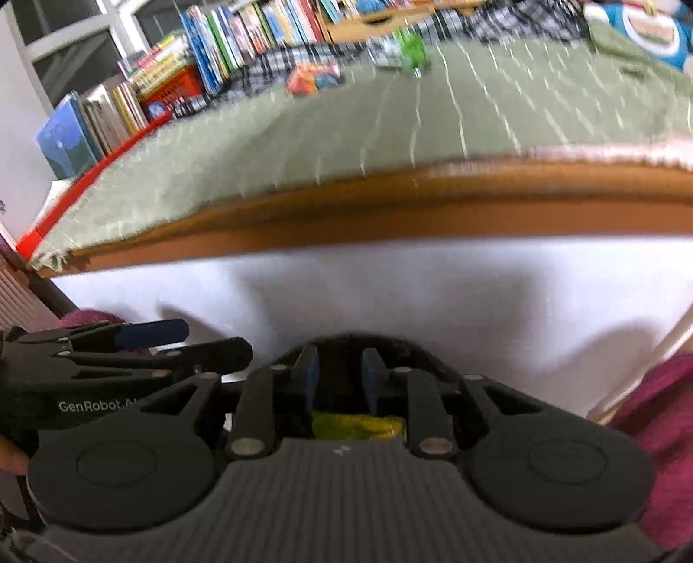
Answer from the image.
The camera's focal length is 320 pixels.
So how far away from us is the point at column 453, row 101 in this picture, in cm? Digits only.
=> 21.5
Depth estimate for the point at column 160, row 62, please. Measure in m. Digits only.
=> 0.659
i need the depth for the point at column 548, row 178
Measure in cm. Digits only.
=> 14.8
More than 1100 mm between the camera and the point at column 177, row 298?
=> nope
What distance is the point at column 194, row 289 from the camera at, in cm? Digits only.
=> 41.5
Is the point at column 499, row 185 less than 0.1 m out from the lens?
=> nope
